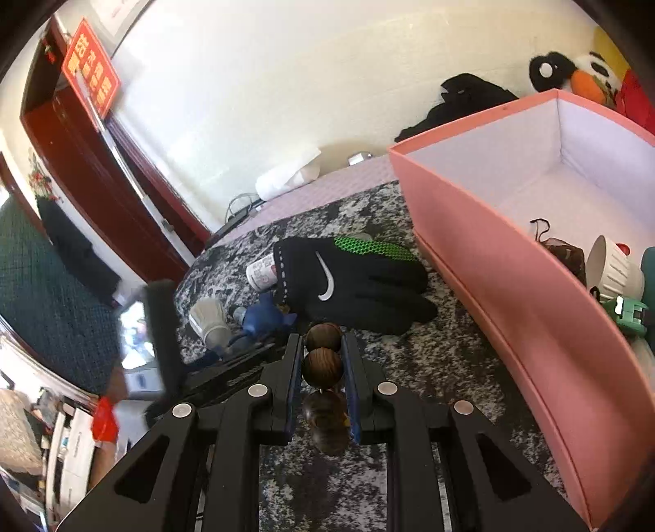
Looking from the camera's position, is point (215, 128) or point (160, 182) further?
point (160, 182)

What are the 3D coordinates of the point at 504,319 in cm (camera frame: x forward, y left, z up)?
(13.3, -12.1, -2.7)

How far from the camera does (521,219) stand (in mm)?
212

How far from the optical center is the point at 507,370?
150 mm

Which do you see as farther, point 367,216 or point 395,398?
point 367,216

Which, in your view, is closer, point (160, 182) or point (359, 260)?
point (359, 260)

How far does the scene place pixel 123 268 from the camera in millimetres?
1561

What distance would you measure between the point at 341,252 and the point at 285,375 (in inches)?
7.16

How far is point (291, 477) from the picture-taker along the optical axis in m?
0.17

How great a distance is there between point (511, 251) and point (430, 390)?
0.425 ft

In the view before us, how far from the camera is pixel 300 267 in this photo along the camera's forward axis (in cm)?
30.0

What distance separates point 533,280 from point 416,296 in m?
0.13

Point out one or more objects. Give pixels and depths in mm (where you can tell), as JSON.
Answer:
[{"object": "red door", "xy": [74, 172]}, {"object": "mottled grey blanket", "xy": [430, 368], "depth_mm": 187}, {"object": "white cup", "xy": [610, 270]}, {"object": "pink box", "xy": [512, 287], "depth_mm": 109}, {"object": "brown pouch", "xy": [565, 254]}]

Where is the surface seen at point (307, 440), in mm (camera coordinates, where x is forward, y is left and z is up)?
(194, 13, -147)

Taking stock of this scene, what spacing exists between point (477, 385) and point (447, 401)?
28 millimetres

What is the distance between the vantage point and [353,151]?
22.77 inches

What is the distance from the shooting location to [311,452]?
184 millimetres

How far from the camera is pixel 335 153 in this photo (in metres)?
0.60
